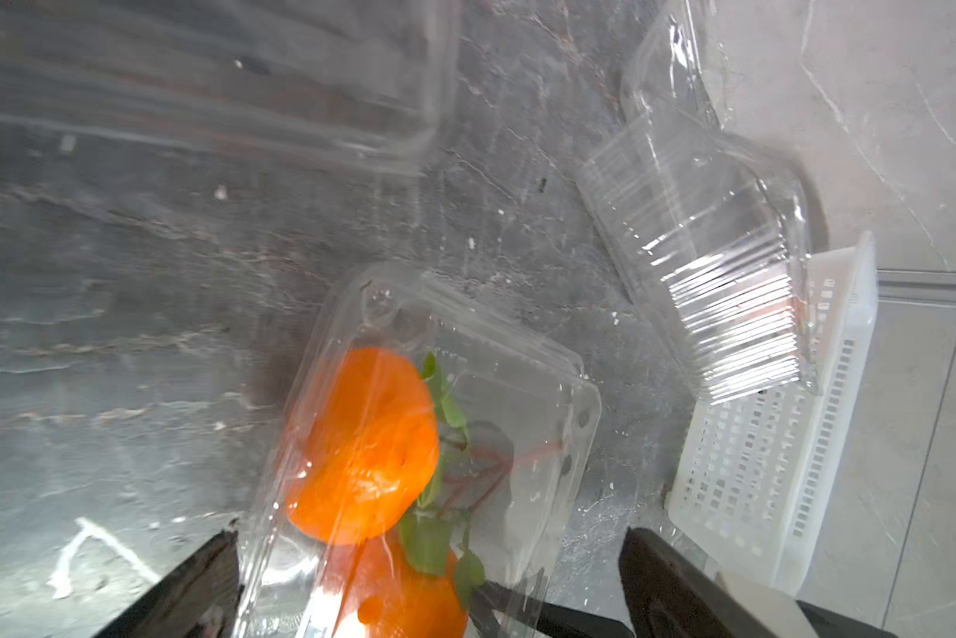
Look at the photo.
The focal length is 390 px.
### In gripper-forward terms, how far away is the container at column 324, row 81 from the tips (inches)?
4.5 in

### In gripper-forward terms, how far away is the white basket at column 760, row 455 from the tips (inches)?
8.8 in

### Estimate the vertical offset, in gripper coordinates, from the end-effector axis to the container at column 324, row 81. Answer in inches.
4.0 in up

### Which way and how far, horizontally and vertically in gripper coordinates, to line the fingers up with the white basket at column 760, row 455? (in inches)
12.3 in to the right and 7.0 in down

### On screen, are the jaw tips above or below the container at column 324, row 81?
below

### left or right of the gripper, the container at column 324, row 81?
left

